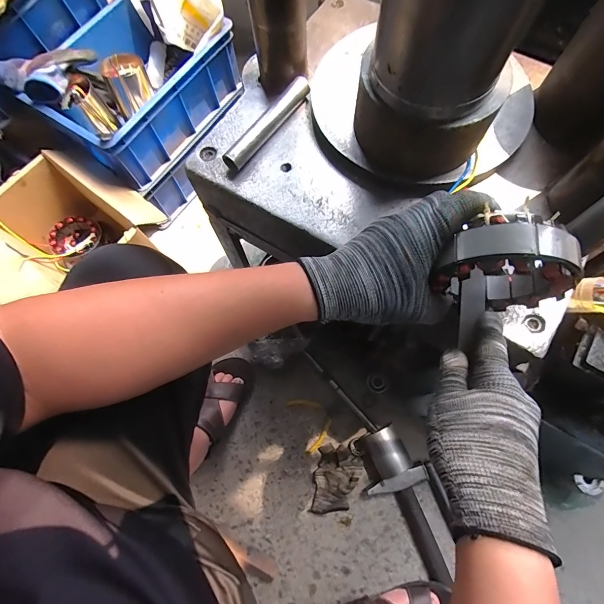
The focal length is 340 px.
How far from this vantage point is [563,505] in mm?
668

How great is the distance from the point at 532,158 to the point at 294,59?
0.315 metres

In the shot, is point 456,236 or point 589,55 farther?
point 589,55

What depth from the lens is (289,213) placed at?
0.404 metres

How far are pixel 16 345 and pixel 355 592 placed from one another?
0.718m

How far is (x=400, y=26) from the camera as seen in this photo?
0.276 metres

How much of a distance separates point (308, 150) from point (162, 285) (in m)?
0.258

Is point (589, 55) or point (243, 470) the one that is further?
point (243, 470)

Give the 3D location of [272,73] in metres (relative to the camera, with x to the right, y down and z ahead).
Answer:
(-0.038, -0.295, 0.444)

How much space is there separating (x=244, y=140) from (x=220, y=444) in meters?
0.602

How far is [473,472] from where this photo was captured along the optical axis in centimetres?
22.7

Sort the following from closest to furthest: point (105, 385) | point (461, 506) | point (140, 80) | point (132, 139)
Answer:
point (461, 506) → point (105, 385) → point (132, 139) → point (140, 80)

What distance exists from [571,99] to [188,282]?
0.452 m

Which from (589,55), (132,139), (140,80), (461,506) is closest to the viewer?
(461,506)

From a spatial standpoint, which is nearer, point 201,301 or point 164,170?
point 201,301

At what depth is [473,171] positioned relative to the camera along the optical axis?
0.381 meters

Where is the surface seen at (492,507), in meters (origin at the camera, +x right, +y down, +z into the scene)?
(0.119, 0.128, 0.214)

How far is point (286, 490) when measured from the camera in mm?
701

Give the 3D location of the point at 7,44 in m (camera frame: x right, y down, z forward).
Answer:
(-0.589, -0.514, 0.687)

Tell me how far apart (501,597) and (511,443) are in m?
0.086

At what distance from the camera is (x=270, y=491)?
70.4 cm

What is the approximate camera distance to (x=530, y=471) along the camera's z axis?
0.231 meters

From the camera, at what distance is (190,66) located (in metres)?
0.716
